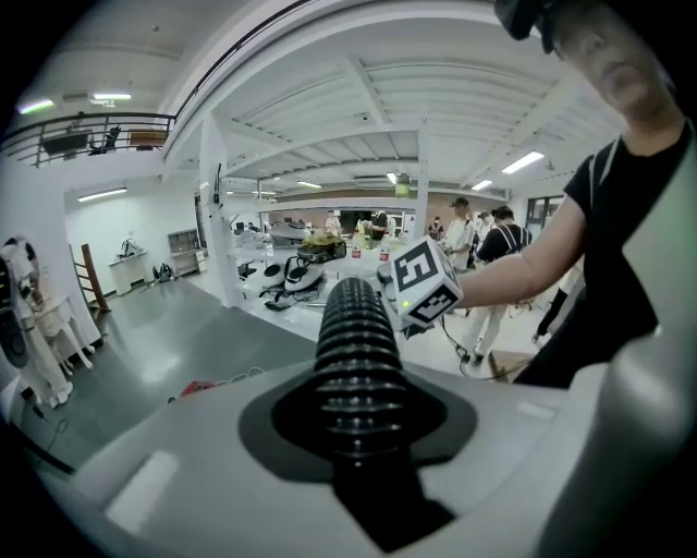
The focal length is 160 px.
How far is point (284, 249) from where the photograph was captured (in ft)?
5.162

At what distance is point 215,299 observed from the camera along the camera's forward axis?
2.005 meters

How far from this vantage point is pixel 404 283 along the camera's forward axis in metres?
0.184

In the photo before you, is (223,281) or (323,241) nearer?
(323,241)

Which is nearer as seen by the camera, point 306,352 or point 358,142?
point 358,142

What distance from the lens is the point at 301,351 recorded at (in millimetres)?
1292

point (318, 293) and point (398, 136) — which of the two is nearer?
point (398, 136)

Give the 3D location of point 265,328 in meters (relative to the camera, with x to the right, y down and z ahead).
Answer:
(-0.903, 0.512, 1.529)

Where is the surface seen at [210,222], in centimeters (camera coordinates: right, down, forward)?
(-154.4, -60.6, 140.0)

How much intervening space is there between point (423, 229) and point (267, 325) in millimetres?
1660

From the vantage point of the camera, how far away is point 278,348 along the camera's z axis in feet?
4.280

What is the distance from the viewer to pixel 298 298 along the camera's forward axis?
138.4 cm

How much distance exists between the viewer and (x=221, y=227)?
4.984 feet

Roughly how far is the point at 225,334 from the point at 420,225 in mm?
1947

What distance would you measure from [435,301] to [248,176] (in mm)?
2231

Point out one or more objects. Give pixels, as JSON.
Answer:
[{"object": "hose", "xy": [357, 350]}]

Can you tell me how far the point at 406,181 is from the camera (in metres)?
0.832

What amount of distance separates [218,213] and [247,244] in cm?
50.6
